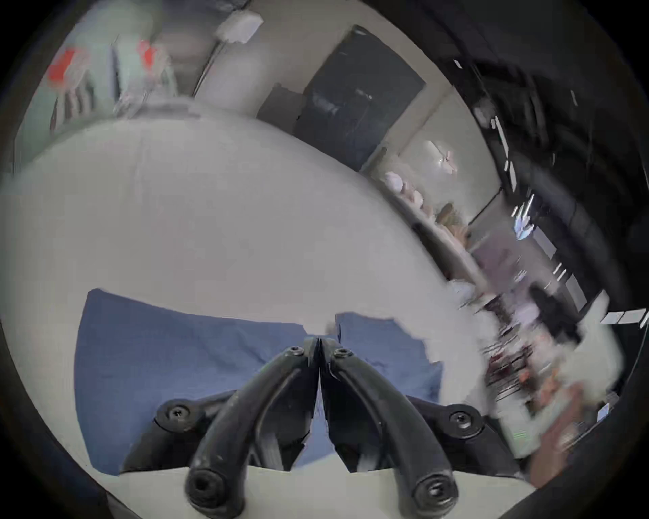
Question: How much extra distance from the camera does the surface at (469,130) have compared with the surface at (159,207)? In millimetres, please. No need to be exact.
Answer: Approx. 2355 millimeters.

Question: Checking: how far is the surface at (316,114) from my camera right now? In millimetres, please. No need to be exact.
Answer: Approx. 2190 millimeters.

Question: Can you tell how far the surface at (381,250) is from the camera? In millimetres, please. No need to be exact.
Answer: Approx. 527 millimeters.

